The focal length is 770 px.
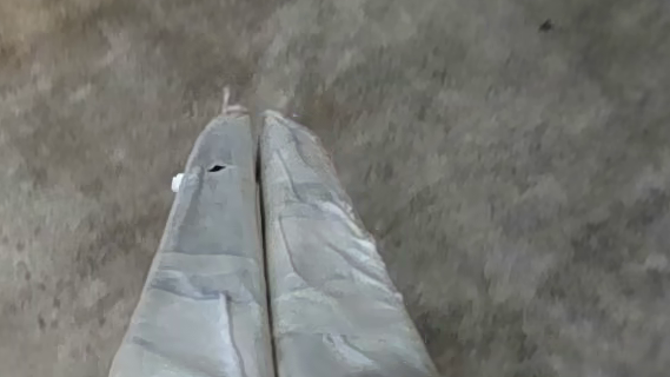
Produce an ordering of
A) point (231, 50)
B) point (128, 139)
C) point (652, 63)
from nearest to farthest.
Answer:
1. point (128, 139)
2. point (231, 50)
3. point (652, 63)

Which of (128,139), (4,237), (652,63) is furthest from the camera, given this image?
(652,63)

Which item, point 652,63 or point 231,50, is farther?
point 652,63

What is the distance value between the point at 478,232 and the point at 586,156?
138mm

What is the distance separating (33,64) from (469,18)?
44.4 centimetres

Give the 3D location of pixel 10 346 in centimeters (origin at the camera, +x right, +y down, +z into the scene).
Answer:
(-28.1, 13.9, 62.2)

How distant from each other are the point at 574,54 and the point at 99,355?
552 millimetres

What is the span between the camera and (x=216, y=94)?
28.67 inches

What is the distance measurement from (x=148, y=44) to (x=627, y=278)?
1.637 ft

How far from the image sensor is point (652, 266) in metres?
0.768

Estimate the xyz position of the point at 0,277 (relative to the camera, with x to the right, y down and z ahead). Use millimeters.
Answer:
(-298, 80, 638)

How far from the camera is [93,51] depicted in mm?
722

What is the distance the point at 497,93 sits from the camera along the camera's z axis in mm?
794

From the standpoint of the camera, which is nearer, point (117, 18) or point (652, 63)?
point (117, 18)

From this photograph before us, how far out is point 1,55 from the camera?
701 millimetres

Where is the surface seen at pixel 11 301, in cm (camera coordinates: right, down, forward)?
(-28.5, 10.0, 63.4)

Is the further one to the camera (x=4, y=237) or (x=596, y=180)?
(x=596, y=180)

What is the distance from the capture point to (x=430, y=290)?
71.8 cm

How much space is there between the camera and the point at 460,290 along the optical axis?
724 millimetres

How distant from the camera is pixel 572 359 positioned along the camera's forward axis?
2.378 feet

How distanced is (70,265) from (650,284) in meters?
0.529

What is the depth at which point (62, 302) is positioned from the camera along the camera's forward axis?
64.4cm
